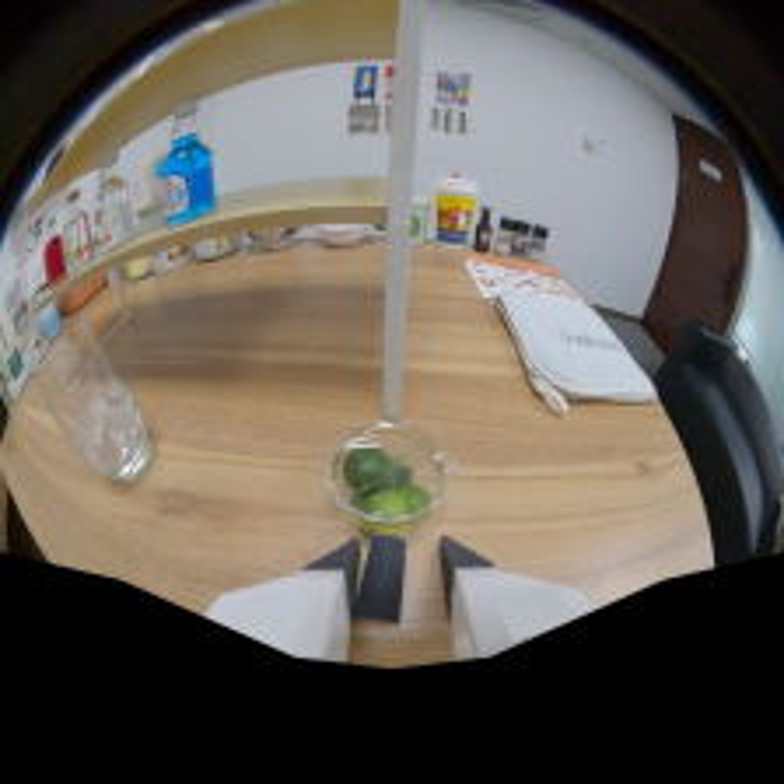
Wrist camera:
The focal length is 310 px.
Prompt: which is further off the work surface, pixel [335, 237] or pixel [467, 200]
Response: pixel [467, 200]

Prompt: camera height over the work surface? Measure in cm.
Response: 18.6

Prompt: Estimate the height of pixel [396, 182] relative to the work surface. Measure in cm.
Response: 17.2

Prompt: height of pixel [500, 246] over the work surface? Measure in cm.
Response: 2.2

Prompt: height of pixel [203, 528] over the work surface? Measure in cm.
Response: 0.0

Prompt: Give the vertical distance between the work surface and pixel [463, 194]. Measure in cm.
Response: 11.9

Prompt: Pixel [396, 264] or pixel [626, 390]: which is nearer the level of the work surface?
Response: pixel [626, 390]

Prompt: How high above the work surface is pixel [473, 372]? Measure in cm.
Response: 0.0

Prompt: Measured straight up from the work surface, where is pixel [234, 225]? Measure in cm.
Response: 15.4

